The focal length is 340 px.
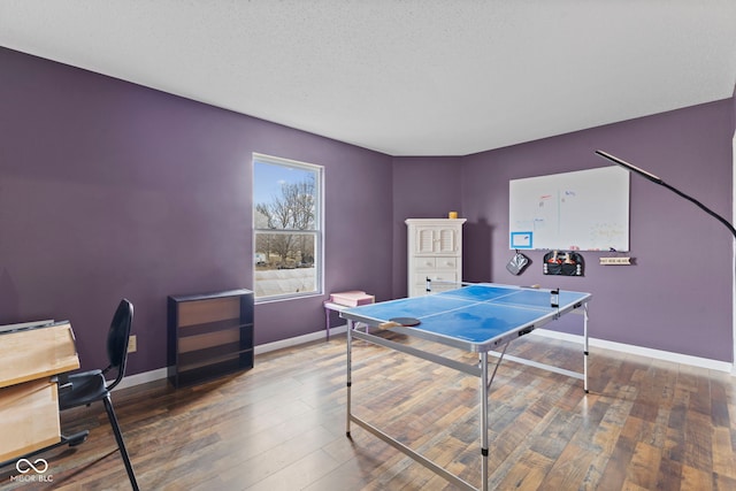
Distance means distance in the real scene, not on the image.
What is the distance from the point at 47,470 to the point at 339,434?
1596 millimetres

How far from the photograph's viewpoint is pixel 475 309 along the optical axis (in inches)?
90.1

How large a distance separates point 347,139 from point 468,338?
3.49 meters

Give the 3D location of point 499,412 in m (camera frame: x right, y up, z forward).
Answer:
(0.97, -1.23, 2.47)

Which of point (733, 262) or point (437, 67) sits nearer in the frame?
point (437, 67)

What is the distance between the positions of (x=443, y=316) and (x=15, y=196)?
310 cm

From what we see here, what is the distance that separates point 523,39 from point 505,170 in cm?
275

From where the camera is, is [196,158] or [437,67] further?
[196,158]

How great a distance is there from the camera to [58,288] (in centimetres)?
254

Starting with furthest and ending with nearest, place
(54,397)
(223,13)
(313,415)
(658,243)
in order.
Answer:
1. (658,243)
2. (313,415)
3. (223,13)
4. (54,397)

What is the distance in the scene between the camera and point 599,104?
331 centimetres

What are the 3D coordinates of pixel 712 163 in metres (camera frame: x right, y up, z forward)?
(3.37, 0.80, 3.29)

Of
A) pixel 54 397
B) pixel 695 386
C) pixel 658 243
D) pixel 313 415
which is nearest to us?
pixel 54 397

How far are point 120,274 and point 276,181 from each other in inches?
72.7

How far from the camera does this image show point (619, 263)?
3.80 meters

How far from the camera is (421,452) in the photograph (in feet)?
6.59

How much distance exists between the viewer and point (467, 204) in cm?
525

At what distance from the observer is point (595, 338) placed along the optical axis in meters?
3.98

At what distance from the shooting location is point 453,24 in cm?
210

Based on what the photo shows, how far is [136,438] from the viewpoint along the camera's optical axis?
212cm

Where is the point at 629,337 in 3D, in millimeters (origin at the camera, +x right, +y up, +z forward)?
(2912, -1024, 3738)

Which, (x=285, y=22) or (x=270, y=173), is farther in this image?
(x=270, y=173)

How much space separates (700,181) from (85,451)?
18.0 feet
